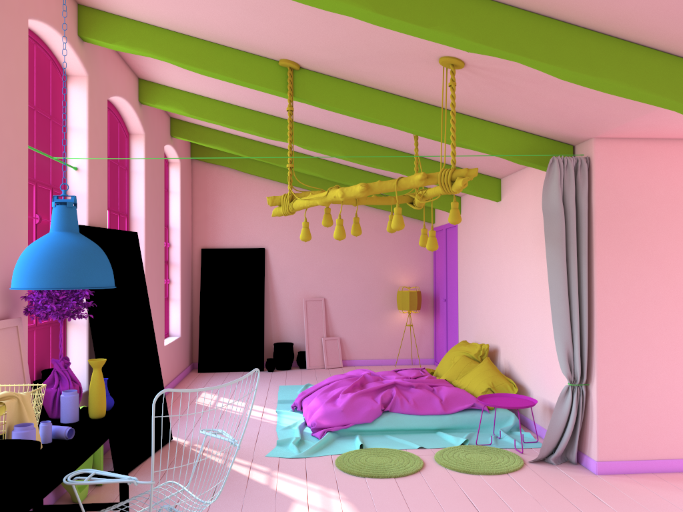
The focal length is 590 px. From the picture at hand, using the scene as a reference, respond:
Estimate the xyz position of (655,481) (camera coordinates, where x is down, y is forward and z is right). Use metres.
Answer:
(1.83, 4.96, 2.64)

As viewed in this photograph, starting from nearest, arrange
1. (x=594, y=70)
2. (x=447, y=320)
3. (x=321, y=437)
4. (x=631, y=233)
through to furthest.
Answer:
(x=594, y=70) → (x=631, y=233) → (x=321, y=437) → (x=447, y=320)

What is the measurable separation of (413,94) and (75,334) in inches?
148

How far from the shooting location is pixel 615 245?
517 cm

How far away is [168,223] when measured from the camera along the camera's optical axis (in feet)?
32.0

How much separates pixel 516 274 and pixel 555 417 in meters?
2.07

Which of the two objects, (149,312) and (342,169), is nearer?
(149,312)

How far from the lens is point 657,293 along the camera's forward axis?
5.19 m

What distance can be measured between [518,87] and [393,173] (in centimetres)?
440

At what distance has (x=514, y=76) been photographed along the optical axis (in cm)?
433

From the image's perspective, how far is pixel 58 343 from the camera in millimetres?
5264

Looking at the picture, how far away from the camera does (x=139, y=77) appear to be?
7128mm

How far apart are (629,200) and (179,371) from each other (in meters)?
7.20

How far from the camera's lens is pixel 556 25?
11.2 ft

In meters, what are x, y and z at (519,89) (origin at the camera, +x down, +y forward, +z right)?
(-1.33, 4.53, 1.37)

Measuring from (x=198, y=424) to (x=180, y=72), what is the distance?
3.99 metres

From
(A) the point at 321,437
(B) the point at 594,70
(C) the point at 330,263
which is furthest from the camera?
(C) the point at 330,263

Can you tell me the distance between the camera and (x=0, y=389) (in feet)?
11.9

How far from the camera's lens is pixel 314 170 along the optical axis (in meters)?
9.15

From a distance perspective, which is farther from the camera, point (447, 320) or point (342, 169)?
point (447, 320)

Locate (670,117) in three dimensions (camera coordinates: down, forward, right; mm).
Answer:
(-1103, 4492, 2500)

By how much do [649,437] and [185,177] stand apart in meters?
7.98

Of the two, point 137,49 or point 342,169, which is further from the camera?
point 342,169
